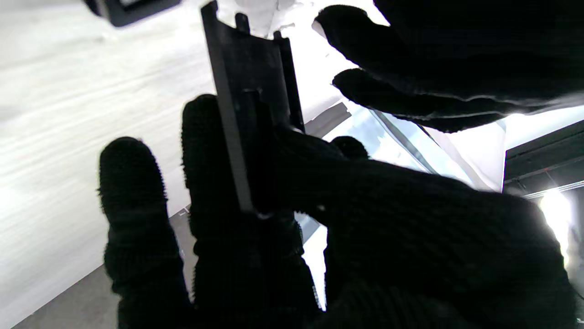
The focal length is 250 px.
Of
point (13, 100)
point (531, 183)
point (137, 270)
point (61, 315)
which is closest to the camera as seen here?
point (13, 100)

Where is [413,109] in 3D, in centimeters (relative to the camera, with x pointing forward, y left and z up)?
(12.3, -6.2, 2.8)

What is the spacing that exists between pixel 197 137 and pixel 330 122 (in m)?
0.642

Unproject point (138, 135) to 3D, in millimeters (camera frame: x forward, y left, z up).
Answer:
(119, 72, 14)

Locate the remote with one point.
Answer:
(132,9)

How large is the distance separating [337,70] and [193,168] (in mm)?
303

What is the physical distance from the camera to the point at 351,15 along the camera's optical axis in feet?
0.354

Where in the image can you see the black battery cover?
(250,96)

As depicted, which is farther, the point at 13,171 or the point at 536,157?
the point at 536,157

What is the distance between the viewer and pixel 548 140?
336.8 centimetres

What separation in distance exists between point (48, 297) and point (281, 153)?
1.110 feet

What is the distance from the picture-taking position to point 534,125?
10.873 feet

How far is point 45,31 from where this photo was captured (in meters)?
0.055

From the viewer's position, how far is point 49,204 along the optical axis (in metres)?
0.113

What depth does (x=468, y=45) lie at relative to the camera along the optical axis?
77 millimetres

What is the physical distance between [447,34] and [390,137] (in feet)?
2.584

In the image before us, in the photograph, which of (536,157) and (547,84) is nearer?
(547,84)

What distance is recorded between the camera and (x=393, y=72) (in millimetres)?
100

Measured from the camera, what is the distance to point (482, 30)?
0.074m
